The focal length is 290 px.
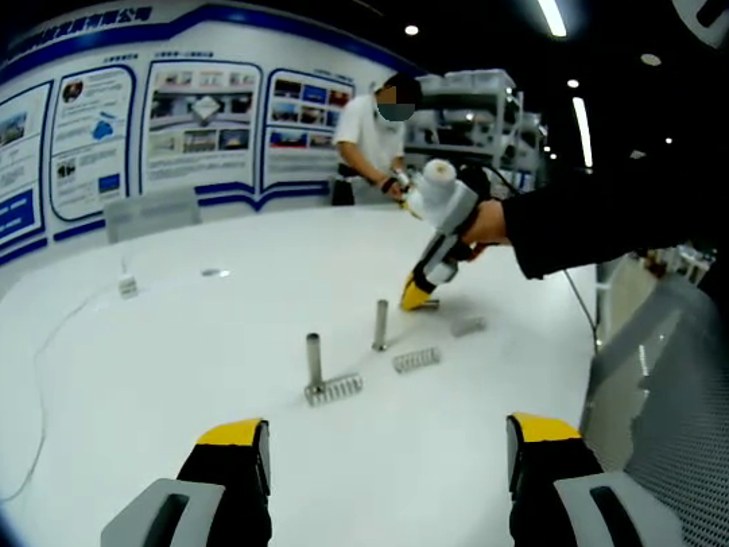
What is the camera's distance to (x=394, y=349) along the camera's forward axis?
31.3 cm

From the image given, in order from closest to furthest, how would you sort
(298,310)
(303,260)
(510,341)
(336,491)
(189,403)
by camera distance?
(336,491), (189,403), (510,341), (298,310), (303,260)

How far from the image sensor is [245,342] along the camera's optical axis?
0.30m

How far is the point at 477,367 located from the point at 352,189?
138.6 centimetres

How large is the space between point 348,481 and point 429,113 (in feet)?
11.38

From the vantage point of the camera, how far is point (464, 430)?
20.2cm

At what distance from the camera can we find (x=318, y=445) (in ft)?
0.61

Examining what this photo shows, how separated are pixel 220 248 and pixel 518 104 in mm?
2810

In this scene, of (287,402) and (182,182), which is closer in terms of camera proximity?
(287,402)

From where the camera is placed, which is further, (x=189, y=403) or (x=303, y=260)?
(x=303, y=260)

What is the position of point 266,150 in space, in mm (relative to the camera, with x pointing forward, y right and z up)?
(2104, -818, 1017)

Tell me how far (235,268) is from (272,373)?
331mm

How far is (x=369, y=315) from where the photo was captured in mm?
383

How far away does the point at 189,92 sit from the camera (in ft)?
4.85

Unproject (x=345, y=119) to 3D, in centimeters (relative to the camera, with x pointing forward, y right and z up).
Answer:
(133.0, -10.8, 80.1)

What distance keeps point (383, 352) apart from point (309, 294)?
17.7cm

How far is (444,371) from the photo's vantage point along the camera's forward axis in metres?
0.28

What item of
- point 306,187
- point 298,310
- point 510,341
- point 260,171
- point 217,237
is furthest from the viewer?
point 306,187

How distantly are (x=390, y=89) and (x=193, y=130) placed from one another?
1.44m

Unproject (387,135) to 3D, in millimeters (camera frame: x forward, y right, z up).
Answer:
(1458, 117, 771)

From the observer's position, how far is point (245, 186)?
209.7 centimetres

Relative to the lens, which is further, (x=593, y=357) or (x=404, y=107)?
(x=404, y=107)

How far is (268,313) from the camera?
0.37 m
